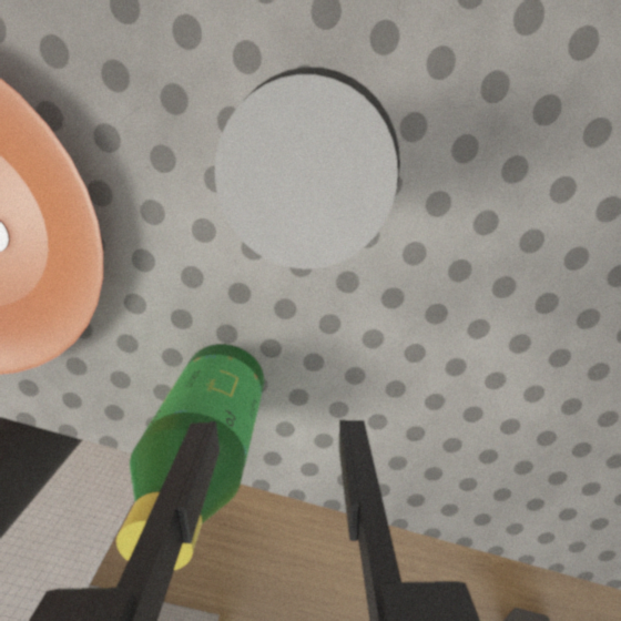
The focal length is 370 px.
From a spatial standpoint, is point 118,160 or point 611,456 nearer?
point 118,160

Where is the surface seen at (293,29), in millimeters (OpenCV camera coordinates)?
(-8, -138, 180)

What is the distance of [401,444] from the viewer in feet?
0.911

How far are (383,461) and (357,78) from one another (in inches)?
10.13

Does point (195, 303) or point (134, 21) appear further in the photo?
point (195, 303)

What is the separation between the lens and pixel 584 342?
242 millimetres

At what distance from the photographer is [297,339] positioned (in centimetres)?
24.5

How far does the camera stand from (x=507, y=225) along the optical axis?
21.4cm

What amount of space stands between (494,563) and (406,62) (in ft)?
7.063

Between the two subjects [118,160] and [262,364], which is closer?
[118,160]

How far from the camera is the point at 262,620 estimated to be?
1.905 m

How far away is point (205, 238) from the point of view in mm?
220

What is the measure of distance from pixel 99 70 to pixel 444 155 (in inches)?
7.30

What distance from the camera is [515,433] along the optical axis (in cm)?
27.2

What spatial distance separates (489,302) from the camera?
232 mm

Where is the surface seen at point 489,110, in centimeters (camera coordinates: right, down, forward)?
(9.3, -10.4, 19.1)

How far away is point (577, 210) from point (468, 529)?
10.41 inches
